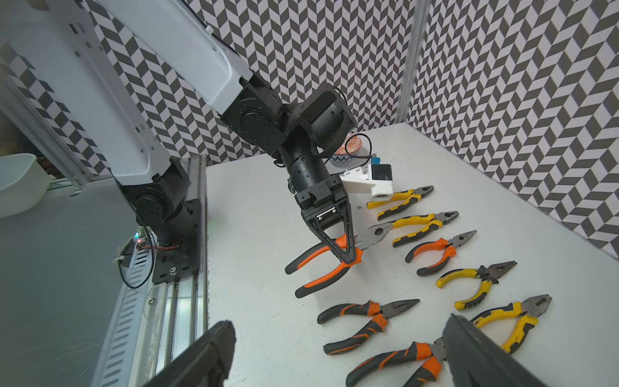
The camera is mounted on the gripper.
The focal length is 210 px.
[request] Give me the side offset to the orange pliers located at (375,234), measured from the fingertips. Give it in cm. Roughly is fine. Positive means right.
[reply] 8
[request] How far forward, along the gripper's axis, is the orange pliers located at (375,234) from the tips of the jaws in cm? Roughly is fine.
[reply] 21
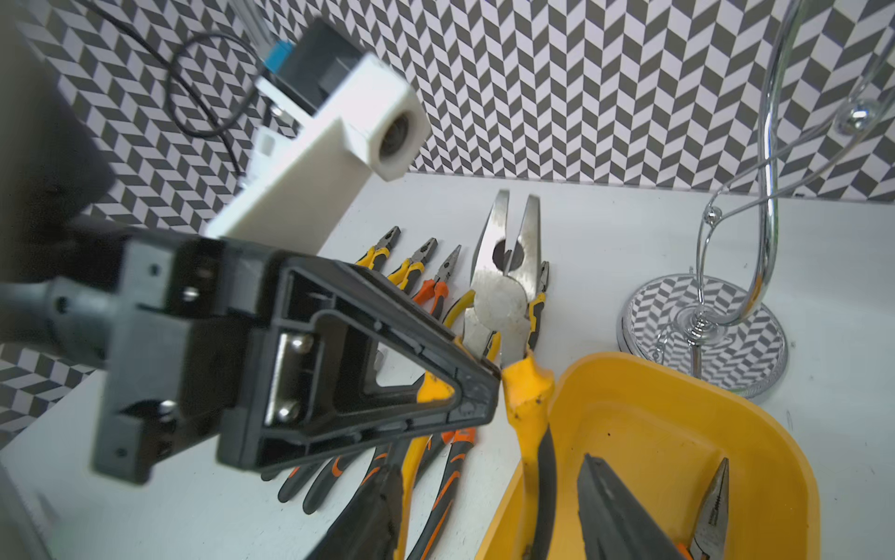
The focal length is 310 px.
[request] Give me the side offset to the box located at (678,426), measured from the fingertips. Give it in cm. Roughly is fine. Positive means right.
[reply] 17
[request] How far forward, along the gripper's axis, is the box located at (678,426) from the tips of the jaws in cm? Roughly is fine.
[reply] 13
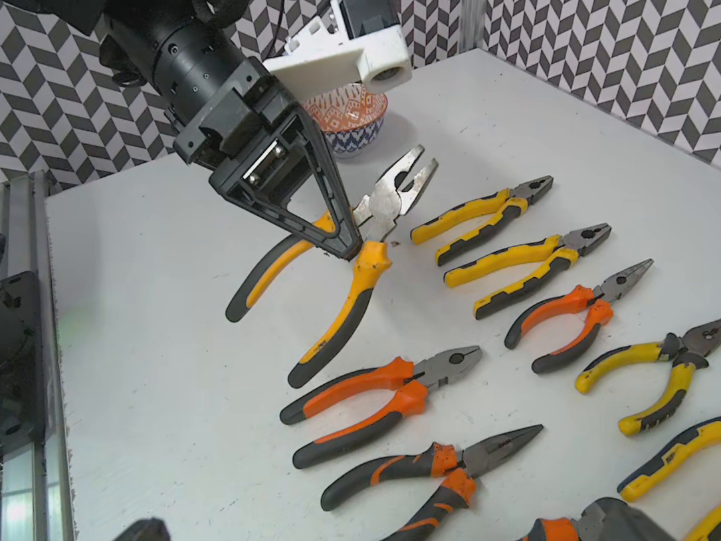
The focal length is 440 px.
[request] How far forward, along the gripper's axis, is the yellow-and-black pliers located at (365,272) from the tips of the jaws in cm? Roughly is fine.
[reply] 16
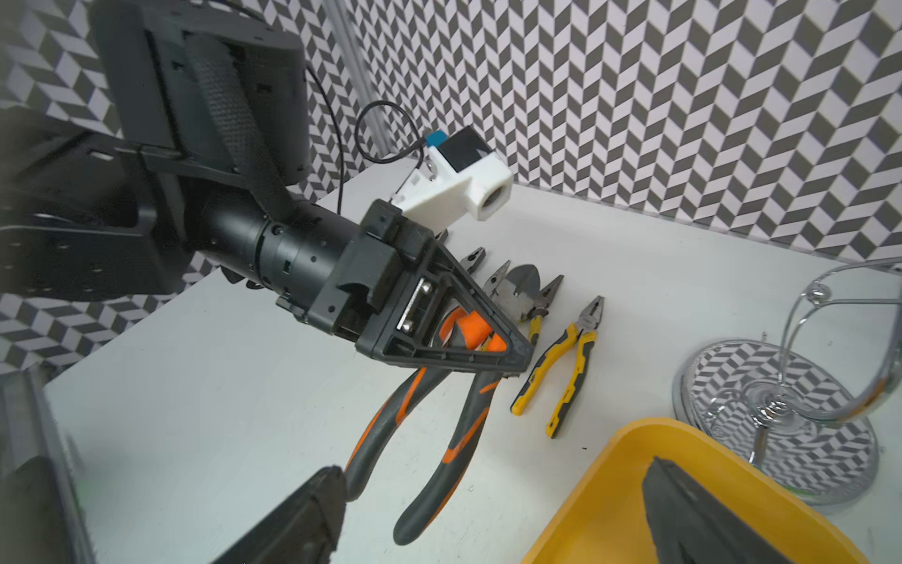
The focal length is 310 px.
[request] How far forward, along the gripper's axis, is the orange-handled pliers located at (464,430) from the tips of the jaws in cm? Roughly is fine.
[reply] 5
